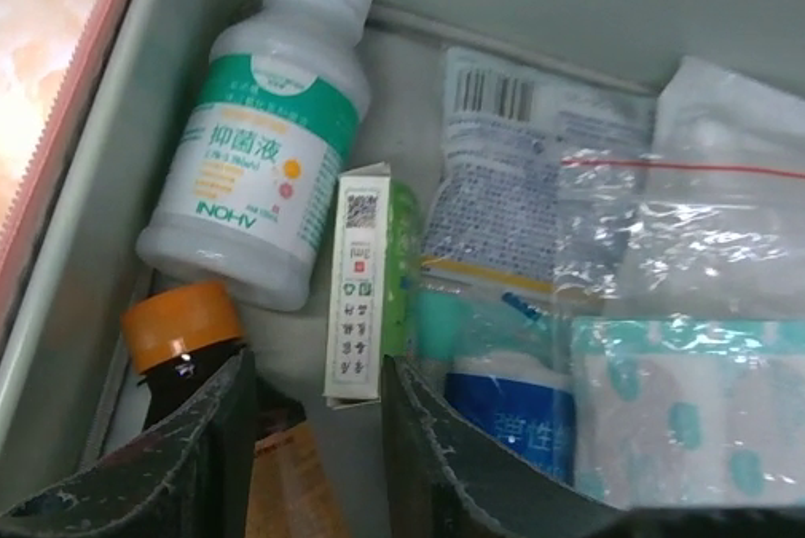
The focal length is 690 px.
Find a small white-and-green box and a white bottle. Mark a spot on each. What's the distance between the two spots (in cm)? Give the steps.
Small white-and-green box: at (356, 283), depth ≈ 17.4 cm
White bottle: at (259, 130), depth ≈ 16.5 cm
Difference in the image plane ≈ 4.4 cm
Depth difference = 17.4 - 16.5 = 0.9 cm
Straight-line distance = √(difference in the image plane² + depth difference²) = √(4.4² + 0.9²) = 4.5 cm
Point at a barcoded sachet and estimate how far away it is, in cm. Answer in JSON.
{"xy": [488, 163], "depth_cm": 20.3}
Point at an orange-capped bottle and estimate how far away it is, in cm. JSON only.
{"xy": [184, 326], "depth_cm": 15.9}
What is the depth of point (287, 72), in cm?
17.0
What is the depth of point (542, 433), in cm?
17.1
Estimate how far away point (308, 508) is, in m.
0.155
